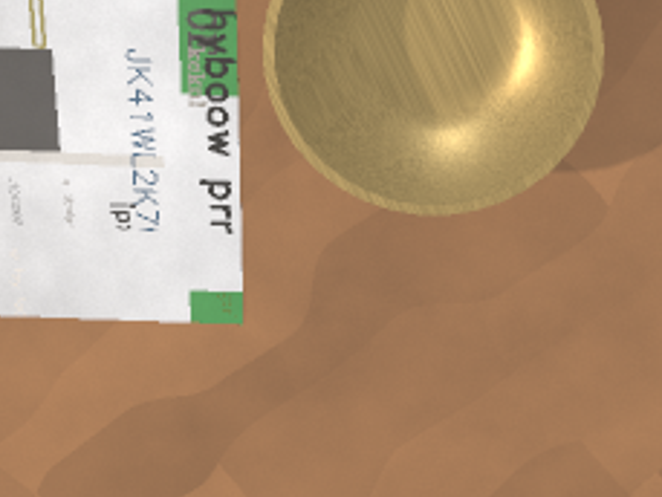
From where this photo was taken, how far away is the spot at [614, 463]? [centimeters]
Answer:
36.3 cm
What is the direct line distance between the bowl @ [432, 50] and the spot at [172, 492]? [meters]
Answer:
0.181 m
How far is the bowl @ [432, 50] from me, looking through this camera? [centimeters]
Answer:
30.3 cm
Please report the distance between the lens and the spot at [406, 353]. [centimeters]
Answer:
35.2 cm
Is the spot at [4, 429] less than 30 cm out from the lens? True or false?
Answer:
False
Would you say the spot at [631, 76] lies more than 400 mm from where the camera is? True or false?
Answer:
False
